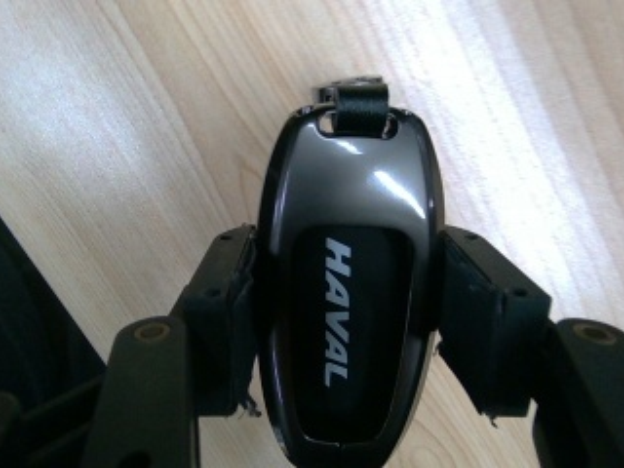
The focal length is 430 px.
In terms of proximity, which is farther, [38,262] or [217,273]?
[38,262]

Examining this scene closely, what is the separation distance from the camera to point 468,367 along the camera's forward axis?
80 mm

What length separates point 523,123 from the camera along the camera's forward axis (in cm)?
16.1

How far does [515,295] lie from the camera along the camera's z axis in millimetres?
71

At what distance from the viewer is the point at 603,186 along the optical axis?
16.5cm

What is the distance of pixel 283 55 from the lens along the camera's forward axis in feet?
0.522

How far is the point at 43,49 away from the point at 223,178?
0.084m

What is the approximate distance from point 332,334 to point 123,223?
121 millimetres

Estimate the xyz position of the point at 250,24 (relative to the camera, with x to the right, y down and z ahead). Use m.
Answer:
(-0.023, -0.078, 0.157)

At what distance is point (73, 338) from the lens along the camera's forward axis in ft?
0.631

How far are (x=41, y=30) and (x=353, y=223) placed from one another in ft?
0.504

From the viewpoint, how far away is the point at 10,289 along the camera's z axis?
0.185 metres

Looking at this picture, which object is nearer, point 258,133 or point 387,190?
point 387,190

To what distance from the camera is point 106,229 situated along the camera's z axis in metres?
0.177

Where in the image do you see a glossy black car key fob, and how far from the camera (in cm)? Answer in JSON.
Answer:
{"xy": [346, 293], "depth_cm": 9.1}

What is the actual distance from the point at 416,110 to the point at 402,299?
3.77 inches

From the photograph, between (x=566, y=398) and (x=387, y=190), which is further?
(x=387, y=190)

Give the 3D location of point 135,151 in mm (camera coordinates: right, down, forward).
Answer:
(-71, -33, 170)
